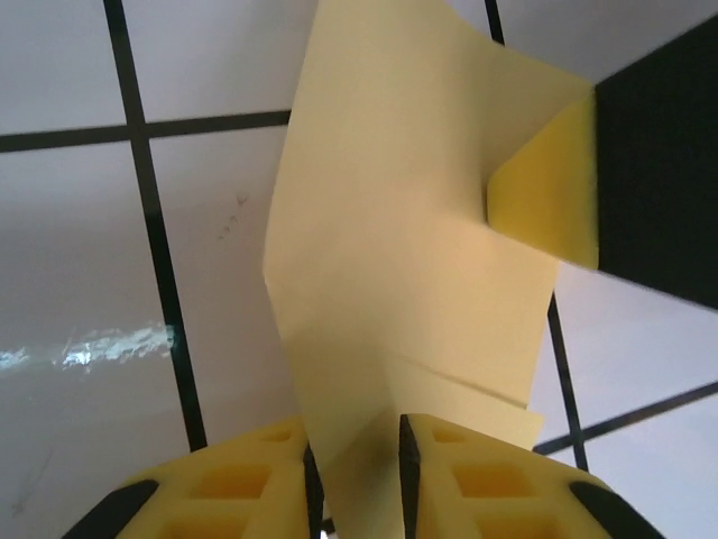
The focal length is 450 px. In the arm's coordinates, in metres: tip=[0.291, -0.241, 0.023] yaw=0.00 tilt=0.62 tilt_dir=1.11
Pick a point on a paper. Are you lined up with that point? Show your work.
Paper: pixel (410, 308)
Where the gripper would land, going straight down: (350, 422)
Gap right in the picture ~ 0.015 m
Gap up in the picture ~ 0.027 m
Picture right, in the arm's axes = (cos(yaw), sin(yaw)) = (cos(0.00), sin(0.00)) = (1.000, 0.000)
Picture up, in the arm's axes = (-sin(yaw), cos(yaw)) = (0.000, 1.000)
Move = gap right * picture right + gap up * picture up = 0.015 * (1.000, 0.000) + 0.027 * (0.000, 1.000) = (0.015, 0.027) m
Goal = tip + move = (0.291, -0.241) + (0.015, 0.027) = (0.306, -0.214) m
Distance to move = sqrt(0.015**2 + 0.027**2) = 0.031 m
Lined up (within 0.02 m)? 0.031 >= 0.02, so no
